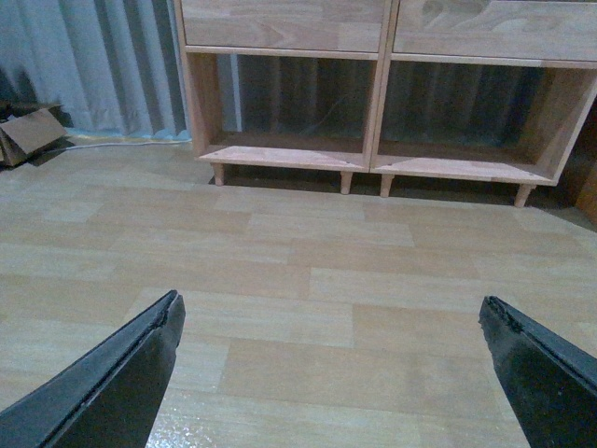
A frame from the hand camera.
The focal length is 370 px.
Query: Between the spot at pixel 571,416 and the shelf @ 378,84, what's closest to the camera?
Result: spot at pixel 571,416
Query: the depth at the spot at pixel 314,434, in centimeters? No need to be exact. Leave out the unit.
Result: 59
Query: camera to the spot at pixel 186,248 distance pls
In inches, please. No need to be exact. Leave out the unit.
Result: 39
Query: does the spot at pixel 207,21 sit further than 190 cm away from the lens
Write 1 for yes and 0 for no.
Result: 0
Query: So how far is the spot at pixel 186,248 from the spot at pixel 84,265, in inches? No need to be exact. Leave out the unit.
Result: 10
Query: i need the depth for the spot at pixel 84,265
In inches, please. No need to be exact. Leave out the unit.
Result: 36
